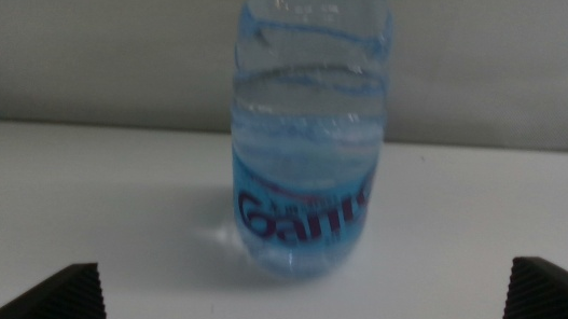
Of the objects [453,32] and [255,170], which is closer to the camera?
[255,170]

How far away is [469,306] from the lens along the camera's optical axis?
0.216 metres

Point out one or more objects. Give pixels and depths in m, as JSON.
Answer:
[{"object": "bottle", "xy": [307, 135], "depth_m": 0.180}]

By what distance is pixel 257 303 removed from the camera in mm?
211

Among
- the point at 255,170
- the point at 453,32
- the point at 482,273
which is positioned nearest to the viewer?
the point at 255,170

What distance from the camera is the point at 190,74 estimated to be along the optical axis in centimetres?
30.4

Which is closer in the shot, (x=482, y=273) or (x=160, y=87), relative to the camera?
(x=482, y=273)

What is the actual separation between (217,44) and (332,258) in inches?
5.73

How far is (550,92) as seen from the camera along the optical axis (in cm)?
31.8

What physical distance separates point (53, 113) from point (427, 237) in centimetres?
24.8

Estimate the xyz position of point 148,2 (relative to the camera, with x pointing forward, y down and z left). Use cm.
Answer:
(27.3, -8.7, 7.6)

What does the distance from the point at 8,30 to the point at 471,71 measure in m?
0.278

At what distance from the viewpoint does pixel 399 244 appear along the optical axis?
9.58 inches

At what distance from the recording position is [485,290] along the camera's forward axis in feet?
0.736

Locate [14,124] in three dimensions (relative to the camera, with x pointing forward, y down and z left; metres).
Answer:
(0.307, -0.022, 0.170)

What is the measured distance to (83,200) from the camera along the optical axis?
0.257 metres

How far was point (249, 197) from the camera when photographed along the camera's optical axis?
194 millimetres

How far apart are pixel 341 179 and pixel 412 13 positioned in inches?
5.34
